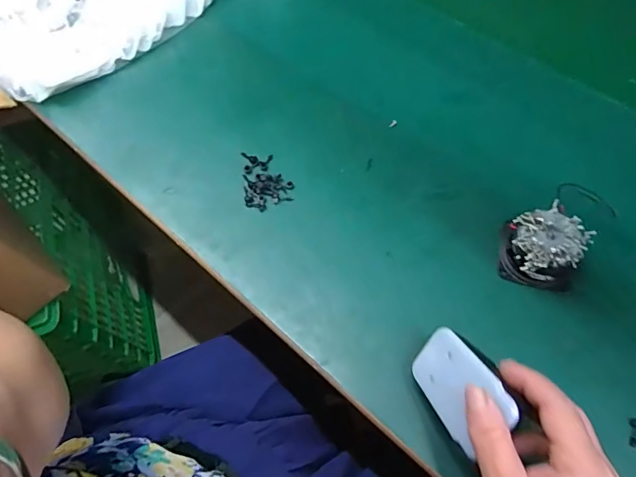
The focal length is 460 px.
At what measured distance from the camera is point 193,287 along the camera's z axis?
44.90 inches

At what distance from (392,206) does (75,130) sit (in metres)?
0.309

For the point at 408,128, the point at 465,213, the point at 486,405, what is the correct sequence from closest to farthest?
the point at 486,405 < the point at 465,213 < the point at 408,128

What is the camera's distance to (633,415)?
0.972ft

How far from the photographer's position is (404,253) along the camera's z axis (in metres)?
0.361

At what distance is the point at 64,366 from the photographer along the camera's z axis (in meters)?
0.748

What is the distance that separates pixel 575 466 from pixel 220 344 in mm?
400

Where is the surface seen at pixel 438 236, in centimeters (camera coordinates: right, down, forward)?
(9.6, -0.2, 36.4)

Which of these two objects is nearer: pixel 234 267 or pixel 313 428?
pixel 234 267

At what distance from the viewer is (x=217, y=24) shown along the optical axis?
0.489m

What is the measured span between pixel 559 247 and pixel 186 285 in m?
0.970

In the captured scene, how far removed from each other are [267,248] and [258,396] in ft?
0.609

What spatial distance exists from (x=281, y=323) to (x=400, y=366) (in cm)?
9.3

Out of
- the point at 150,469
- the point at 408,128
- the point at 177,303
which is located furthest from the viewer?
the point at 177,303

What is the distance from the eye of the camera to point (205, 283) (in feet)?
3.739

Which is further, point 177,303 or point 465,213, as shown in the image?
point 177,303

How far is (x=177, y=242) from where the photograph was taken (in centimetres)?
37.7

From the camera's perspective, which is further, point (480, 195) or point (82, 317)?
point (82, 317)

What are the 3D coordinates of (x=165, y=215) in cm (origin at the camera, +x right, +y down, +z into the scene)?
(-12.9, -2.0, 38.5)

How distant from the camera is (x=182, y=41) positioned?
0.483 meters

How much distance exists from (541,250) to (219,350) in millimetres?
359

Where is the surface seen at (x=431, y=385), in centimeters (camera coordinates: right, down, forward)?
(7.1, 9.3, 28.7)

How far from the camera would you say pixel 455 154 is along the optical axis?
40.0cm
